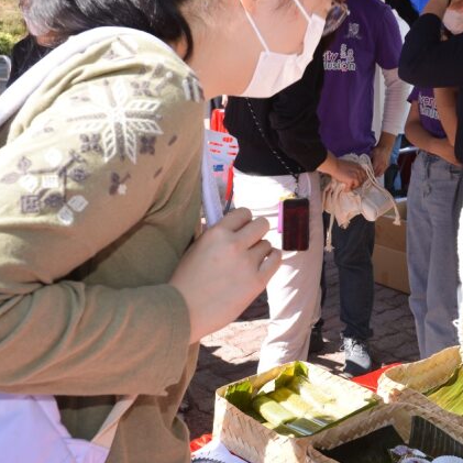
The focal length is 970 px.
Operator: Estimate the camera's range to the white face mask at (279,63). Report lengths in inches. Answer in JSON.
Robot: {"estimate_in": 40.4}
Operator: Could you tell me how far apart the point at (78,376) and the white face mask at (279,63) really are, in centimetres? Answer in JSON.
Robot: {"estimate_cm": 40.5}
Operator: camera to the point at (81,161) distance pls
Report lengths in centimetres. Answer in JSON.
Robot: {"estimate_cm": 77.0}
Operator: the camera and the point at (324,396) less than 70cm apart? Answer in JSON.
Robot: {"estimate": false}
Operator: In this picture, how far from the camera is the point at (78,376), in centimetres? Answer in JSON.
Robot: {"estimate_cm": 81.4}
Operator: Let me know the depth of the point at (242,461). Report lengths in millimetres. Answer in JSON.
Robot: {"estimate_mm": 1370}
